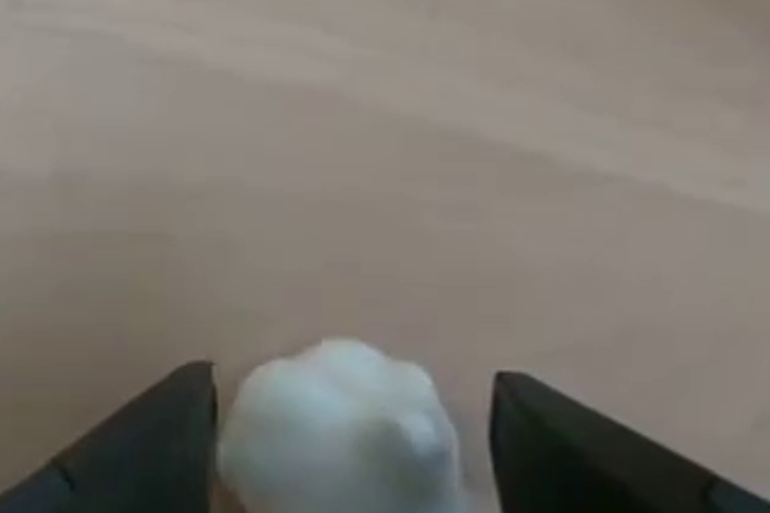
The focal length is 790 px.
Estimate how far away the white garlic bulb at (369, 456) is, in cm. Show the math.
Physical span: about 3.7 cm
Opposite edges: (241, 505), (452, 426)
Apparent span = sqrt((452 - 241)^2 + (505 - 426)^2) = 225 px
Depth = focal length * physical span / apparent span = 790 * 3.7 / 225 = 13.0 cm
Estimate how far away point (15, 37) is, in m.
0.12
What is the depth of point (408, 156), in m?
0.14
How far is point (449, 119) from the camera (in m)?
0.14
